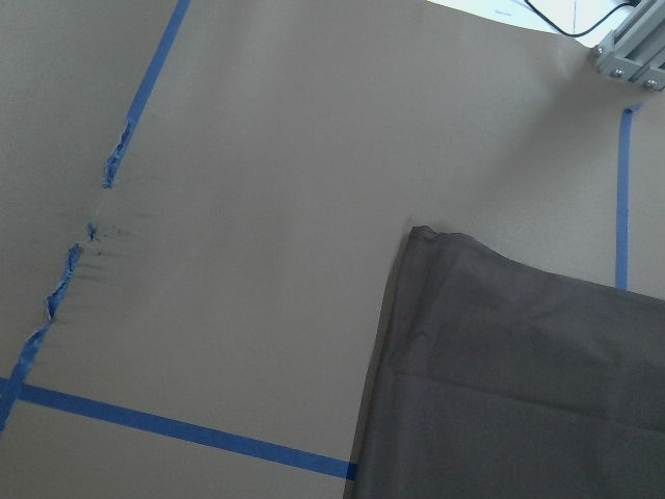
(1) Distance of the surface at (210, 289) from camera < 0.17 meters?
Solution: no
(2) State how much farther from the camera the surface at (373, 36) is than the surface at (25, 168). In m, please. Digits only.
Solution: 0.081
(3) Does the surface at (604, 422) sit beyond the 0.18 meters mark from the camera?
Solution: yes
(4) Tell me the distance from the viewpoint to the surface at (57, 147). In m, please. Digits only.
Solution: 0.351
